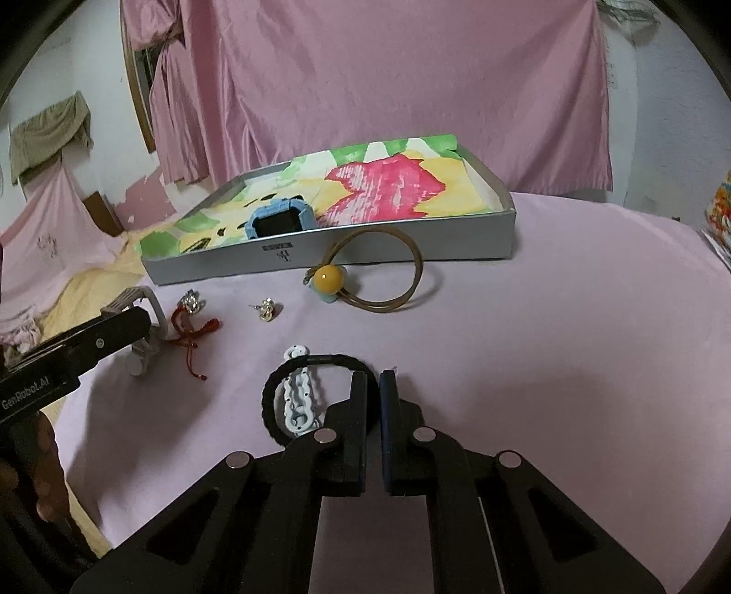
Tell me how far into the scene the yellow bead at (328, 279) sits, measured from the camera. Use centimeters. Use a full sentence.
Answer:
The estimated depth of the yellow bead at (328, 279) from the camera is 16.2 centimeters.
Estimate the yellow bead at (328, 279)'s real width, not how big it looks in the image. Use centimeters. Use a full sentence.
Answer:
Measured across, the yellow bead at (328, 279) comes to 1.8 centimeters.
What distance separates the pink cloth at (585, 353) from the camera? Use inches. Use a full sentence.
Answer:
The camera is separated from the pink cloth at (585, 353) by 4.6 inches.
